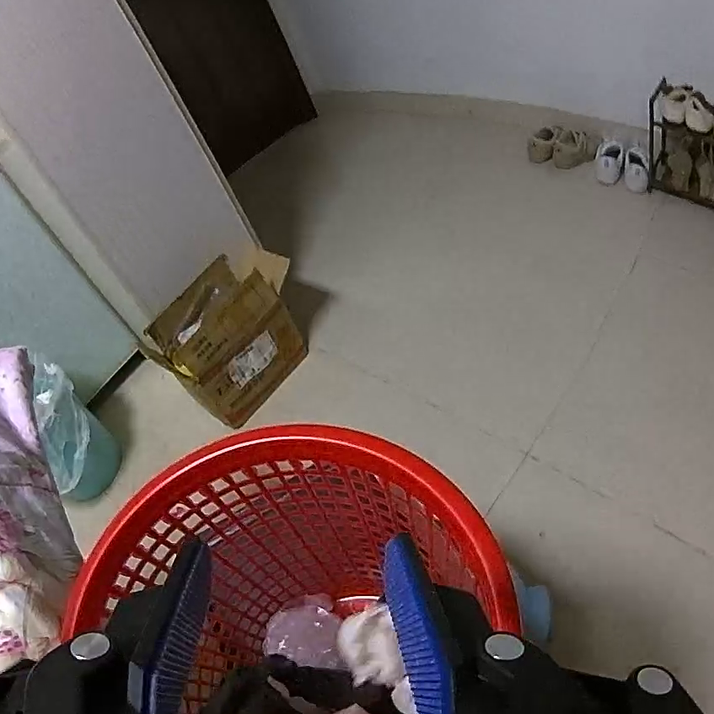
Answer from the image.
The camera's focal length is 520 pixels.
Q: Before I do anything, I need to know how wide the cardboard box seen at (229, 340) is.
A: 30.4 cm
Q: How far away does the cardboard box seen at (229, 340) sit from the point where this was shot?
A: 105.3 cm
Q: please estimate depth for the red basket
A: 28.2 cm
